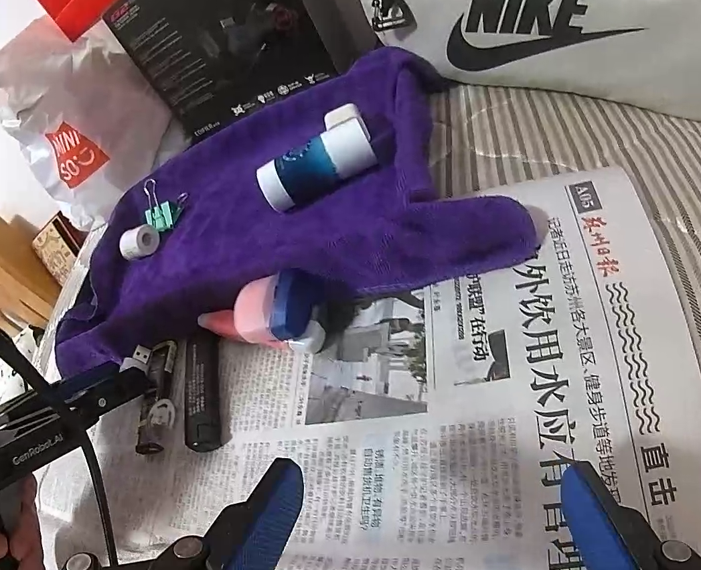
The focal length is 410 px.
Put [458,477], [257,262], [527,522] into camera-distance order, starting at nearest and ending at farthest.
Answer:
[527,522]
[458,477]
[257,262]

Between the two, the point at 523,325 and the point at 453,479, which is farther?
the point at 523,325

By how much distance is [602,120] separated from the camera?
226mm

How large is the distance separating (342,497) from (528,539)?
0.078 meters

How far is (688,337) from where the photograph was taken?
12.3 centimetres

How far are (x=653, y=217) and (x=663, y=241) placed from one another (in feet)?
0.059

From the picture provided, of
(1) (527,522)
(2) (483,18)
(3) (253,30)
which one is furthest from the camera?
(3) (253,30)

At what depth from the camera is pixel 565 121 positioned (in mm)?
237

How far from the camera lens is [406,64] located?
285mm

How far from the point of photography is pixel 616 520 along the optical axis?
64 mm

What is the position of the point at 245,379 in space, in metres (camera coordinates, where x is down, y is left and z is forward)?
(0.050, 0.059, 0.220)

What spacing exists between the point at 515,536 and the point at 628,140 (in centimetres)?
23.5

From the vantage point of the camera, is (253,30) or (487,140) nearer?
(487,140)

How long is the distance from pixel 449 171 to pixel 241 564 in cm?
23.5

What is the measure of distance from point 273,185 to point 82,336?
19.5 cm

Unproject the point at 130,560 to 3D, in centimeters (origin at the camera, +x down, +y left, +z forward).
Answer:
(14.9, 14.1, 17.9)

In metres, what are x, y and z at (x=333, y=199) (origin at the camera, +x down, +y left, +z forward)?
(-0.057, 0.012, 0.269)

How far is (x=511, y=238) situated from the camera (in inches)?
6.94

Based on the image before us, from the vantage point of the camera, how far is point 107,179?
0.448 metres

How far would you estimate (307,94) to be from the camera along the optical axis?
0.338 meters

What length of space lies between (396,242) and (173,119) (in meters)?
0.436

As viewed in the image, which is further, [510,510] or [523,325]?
[523,325]

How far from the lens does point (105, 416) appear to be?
27.2 centimetres
